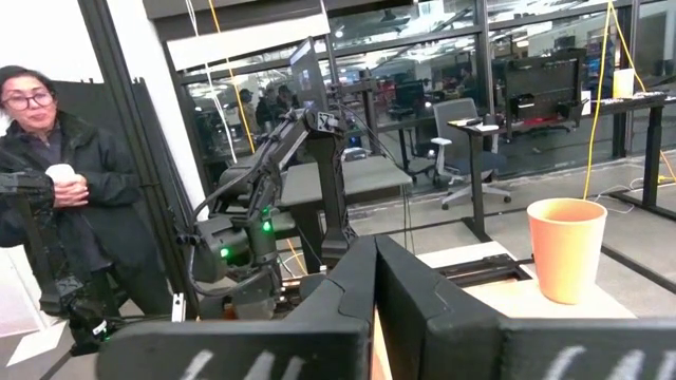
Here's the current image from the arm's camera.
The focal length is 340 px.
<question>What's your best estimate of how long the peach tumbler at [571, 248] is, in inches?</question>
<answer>~5.5 in</answer>
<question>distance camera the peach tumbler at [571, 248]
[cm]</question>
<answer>~42.1 cm</answer>
